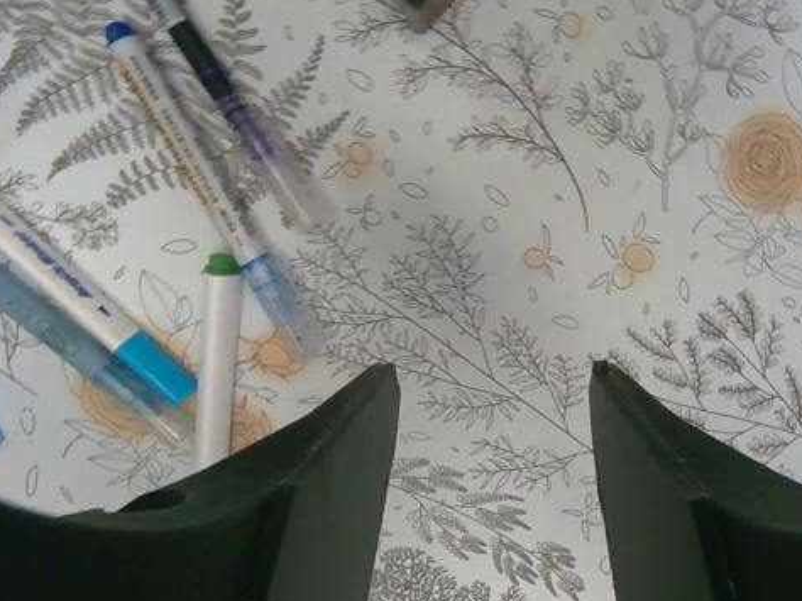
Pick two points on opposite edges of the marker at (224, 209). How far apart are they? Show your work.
True span ≈ 13.6 cm
Edge pixels: (109, 27), (316, 355)
Span in pixels = √((316 - 109)² + (355 - 27)²) = 388 px
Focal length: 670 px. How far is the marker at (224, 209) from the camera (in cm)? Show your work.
Depth = focal length · true span / span in pixels = 670 · 13.6 / 388 = 23.5 cm
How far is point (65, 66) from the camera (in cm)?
23.4
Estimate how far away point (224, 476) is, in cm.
8.4
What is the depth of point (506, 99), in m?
0.253
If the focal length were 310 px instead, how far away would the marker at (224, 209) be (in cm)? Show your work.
Depth = focal length · true span / span in pixels = 310 · 13.6 / 388 = 10.9 cm
